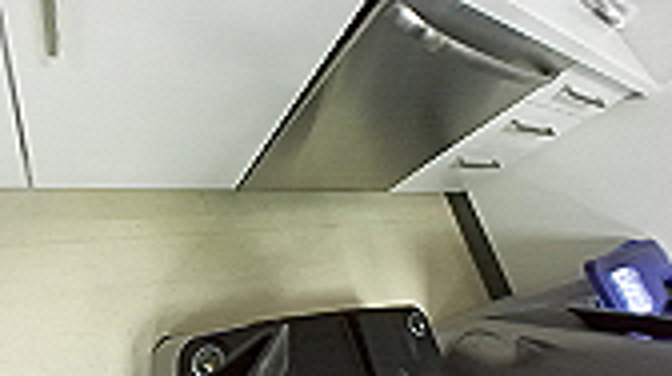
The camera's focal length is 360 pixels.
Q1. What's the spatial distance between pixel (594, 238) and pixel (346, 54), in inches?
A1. 45.6 in

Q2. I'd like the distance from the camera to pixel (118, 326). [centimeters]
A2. 85.0 cm

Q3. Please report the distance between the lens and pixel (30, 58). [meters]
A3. 0.535 m

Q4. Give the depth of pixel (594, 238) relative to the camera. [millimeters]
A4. 1276 mm

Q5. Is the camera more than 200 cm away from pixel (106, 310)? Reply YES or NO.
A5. NO

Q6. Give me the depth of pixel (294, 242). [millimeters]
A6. 1201 mm

